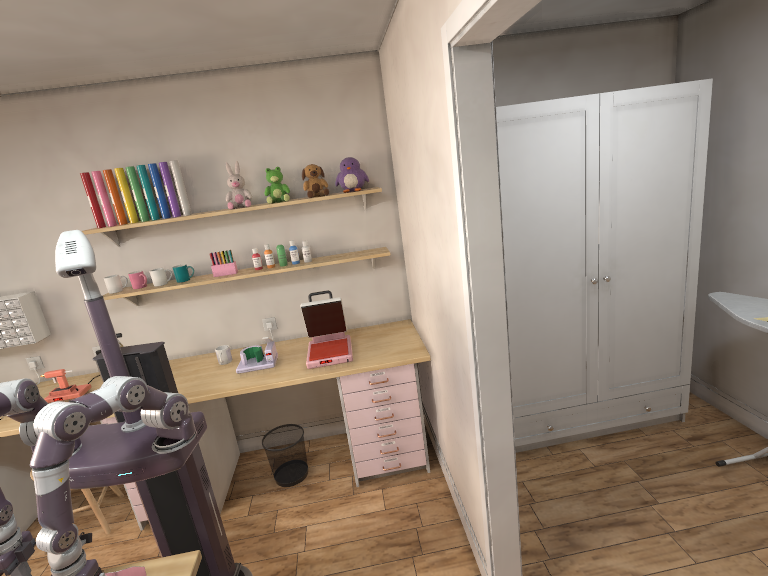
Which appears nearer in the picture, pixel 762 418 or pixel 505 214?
pixel 505 214

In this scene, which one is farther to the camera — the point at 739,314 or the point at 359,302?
the point at 359,302

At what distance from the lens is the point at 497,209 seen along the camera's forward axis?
4.259 ft

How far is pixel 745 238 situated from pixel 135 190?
11.298ft

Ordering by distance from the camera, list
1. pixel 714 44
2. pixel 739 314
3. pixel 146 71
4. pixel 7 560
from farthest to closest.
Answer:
pixel 714 44 > pixel 146 71 > pixel 739 314 > pixel 7 560

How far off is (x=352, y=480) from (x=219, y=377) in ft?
3.321

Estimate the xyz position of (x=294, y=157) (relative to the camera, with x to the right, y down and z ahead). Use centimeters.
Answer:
(-53.6, -78.2, 253.5)

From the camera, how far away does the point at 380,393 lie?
2354 mm

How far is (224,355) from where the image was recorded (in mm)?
2557

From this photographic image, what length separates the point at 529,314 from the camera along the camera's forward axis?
2.342 metres

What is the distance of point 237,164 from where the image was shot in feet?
7.919

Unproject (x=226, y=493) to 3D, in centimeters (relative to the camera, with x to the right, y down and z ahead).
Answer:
(-97.0, 126.5, 260.5)

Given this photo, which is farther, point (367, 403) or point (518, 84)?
point (518, 84)

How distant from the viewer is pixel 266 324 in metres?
2.751

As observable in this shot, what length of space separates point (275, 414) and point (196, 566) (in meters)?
1.798

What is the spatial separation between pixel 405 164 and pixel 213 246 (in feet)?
4.262

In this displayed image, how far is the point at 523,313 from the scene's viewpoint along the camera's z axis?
2336 millimetres

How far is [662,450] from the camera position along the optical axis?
2.472 m

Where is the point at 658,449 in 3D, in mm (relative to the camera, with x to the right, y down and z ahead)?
(1611, 948, 2484)

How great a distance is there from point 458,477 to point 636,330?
1.337 meters

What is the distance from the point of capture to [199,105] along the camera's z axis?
2.402 meters

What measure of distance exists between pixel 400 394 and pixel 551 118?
5.352 ft

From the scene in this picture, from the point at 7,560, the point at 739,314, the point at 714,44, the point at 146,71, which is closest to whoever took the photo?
the point at 7,560
